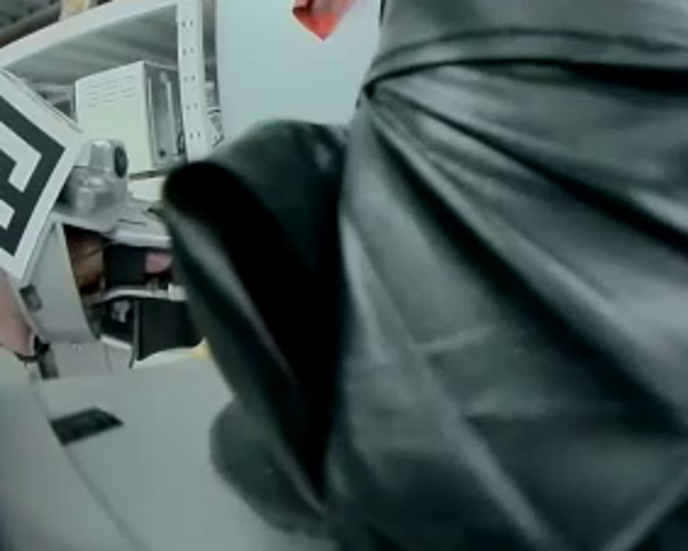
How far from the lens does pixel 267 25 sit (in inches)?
29.00

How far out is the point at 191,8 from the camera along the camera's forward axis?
0.745m

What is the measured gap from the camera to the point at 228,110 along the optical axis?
82.8cm

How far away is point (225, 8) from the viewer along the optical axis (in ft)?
2.454

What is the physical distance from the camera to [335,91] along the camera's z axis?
0.754m

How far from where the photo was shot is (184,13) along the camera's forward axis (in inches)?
29.53

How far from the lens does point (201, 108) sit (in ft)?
2.705

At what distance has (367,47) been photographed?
0.705 meters
